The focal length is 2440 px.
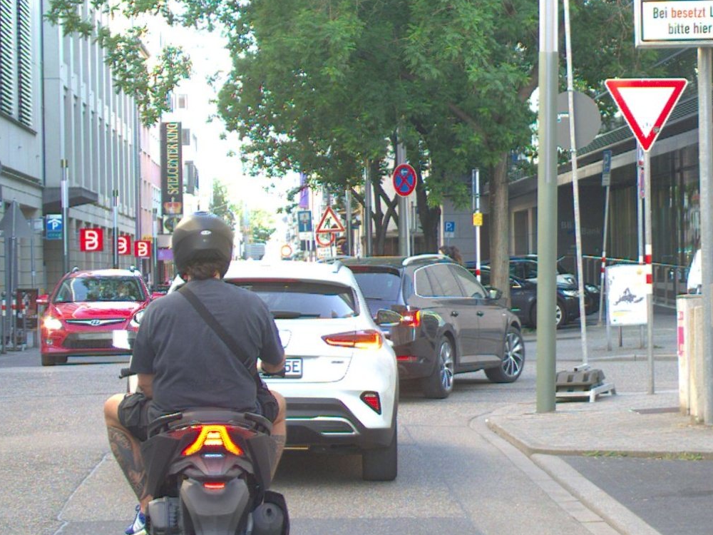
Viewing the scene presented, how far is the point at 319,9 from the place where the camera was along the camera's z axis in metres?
38.0

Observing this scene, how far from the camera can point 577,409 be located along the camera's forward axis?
74.3ft

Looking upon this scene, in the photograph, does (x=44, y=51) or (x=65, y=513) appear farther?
(x=44, y=51)

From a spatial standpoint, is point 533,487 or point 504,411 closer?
point 533,487

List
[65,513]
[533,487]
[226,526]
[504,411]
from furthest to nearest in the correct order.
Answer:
1. [504,411]
2. [533,487]
3. [65,513]
4. [226,526]

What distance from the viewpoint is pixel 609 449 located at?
18.2 metres

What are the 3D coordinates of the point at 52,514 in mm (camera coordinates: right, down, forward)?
(-1802, 1455, 14506)

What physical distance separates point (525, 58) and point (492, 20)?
5.45 metres

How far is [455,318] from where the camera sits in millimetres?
24889

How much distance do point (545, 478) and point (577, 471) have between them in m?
0.29

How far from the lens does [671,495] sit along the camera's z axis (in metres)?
15.2

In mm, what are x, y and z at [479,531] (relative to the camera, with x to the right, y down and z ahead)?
(690, 1471, 13662)

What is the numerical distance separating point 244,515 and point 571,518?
16.6 feet

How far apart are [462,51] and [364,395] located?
22204mm

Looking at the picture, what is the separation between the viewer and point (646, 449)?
59.5 ft

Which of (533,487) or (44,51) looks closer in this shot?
(533,487)

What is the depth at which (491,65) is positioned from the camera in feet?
123

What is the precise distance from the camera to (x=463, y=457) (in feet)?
61.0

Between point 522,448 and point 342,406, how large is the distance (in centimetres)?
440

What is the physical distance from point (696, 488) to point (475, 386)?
38.0 feet

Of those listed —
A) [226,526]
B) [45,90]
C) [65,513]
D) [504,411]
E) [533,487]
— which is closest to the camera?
[226,526]

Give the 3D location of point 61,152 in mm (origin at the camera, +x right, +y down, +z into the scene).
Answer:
(-8787, -3399, 72944)

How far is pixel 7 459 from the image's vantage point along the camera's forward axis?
1827cm
